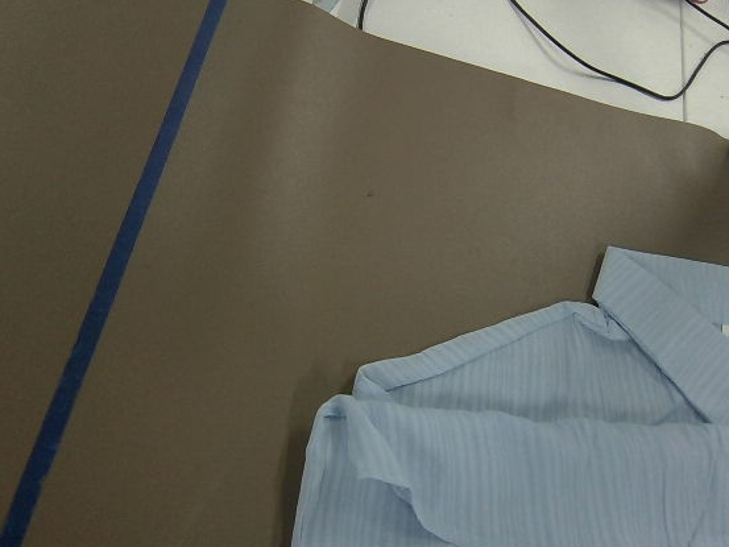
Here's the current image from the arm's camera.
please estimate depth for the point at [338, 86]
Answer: It's 38.3 cm away.
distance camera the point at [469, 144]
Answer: I'd estimate 38.5 cm.
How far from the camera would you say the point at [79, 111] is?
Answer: About 34.5 cm.
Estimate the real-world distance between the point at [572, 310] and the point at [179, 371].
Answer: Around 21.7 cm.
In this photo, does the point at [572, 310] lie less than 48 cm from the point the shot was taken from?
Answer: Yes
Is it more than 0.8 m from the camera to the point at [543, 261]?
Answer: No
